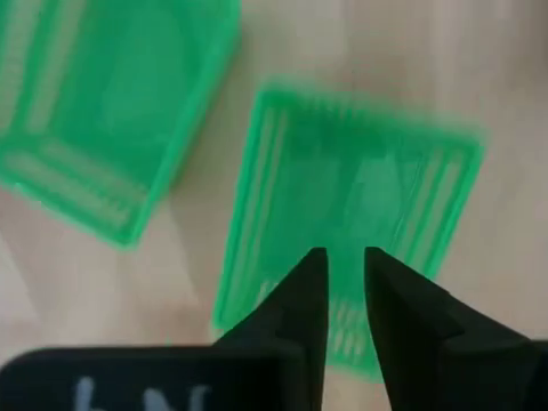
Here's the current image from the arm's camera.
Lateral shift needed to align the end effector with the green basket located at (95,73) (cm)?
left by 15.1
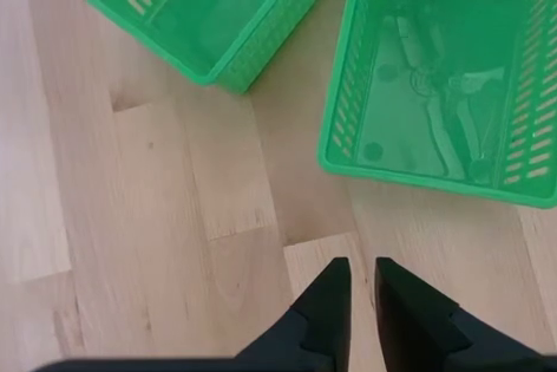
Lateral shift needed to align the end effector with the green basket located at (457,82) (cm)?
right by 6.6
